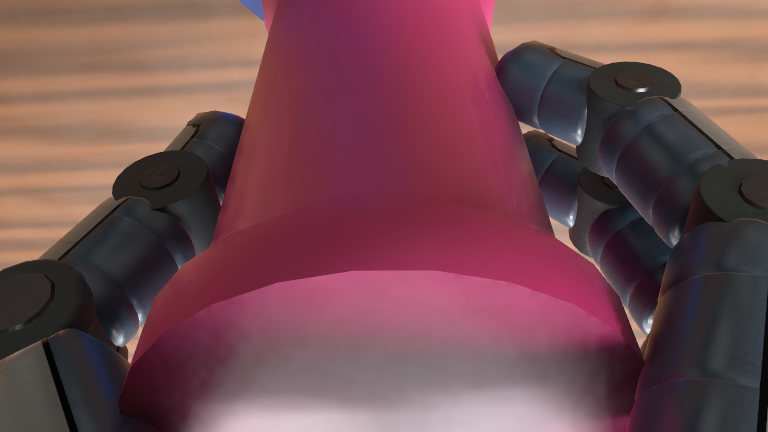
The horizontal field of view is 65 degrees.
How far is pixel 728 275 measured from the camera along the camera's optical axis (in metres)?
0.062

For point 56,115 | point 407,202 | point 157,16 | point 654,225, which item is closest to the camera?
point 407,202

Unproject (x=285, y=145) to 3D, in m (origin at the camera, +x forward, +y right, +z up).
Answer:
(0.079, -0.013, 0.009)

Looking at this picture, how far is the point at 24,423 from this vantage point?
0.213 ft

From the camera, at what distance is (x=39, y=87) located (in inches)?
13.09

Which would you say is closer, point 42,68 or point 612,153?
point 612,153

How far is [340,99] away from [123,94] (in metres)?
0.293

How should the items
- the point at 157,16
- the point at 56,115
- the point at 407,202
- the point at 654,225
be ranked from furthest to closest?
the point at 56,115
the point at 157,16
the point at 654,225
the point at 407,202

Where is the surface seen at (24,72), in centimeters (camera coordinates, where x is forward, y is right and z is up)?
(32.6, -19.4, 7.7)

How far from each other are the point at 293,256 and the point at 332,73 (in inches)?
1.65

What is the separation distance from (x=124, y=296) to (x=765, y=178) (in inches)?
3.34

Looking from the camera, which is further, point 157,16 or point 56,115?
point 56,115

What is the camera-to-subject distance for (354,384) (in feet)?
0.210

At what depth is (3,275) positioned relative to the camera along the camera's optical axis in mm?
82

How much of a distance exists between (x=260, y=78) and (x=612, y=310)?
7.3 cm

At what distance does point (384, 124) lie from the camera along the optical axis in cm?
7.7

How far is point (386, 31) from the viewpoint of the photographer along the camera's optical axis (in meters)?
0.096

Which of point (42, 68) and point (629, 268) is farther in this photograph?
point (42, 68)

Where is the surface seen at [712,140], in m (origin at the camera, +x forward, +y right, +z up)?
(0.079, 0.043, 0.010)

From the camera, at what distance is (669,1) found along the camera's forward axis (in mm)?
304

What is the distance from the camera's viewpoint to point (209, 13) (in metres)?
0.305

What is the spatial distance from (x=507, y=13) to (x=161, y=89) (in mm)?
191

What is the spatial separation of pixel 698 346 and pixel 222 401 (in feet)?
0.160
